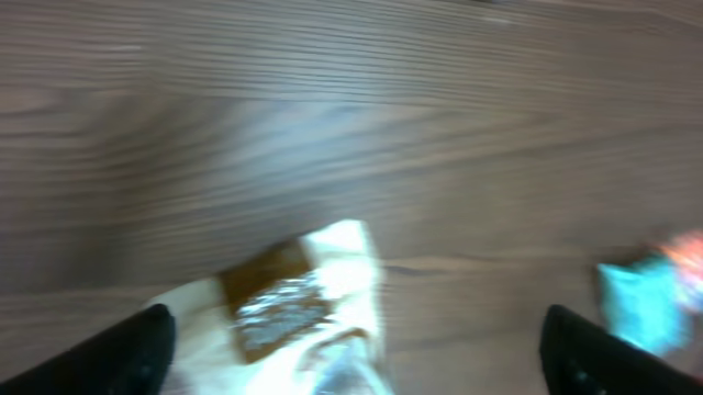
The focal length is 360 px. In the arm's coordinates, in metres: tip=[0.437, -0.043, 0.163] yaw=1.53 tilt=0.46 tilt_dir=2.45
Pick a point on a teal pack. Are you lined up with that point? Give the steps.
Teal pack: pixel (648, 322)
Going straight down, the gripper lands at: (283, 221)
Error right in the image ≈ 0.351 m
Error up in the image ≈ -0.109 m
Image right, in the arm's axes = (cos(yaw), sin(yaw)) = (cos(1.53), sin(1.53)) = (0.041, 0.999)
Image up, in the arm's axes = (-sin(yaw), cos(yaw)) = (-0.999, 0.041)
Move = error right × image right + error up × image up = 0.351 × (0.041, 0.999) + (-0.109) × (-0.999, 0.041) = (0.123, 0.346) m
New position = tip + move = (0.437, -0.043) + (0.123, 0.346) = (0.560, 0.303) m
Distance to move = √(0.123² + 0.346²) = 0.367 m
Lined up (within 0.02 m)? 0.367 ≥ 0.02, so no
